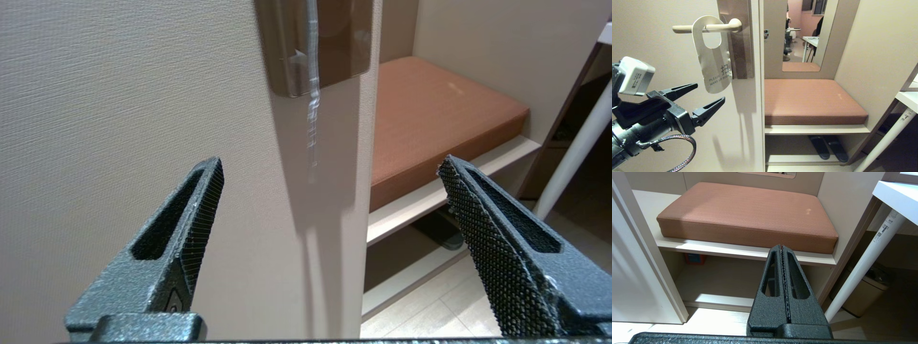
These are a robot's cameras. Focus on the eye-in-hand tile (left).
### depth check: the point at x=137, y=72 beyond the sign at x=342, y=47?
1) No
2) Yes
1) No

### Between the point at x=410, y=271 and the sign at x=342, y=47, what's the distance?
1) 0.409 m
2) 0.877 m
2) 0.877 m

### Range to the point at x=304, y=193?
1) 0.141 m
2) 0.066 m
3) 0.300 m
3) 0.300 m

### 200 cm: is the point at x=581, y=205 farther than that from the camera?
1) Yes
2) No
2) No

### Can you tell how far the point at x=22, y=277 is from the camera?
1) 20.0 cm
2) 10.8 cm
1) 20.0 cm

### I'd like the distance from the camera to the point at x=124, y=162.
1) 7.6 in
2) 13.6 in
1) 7.6 in

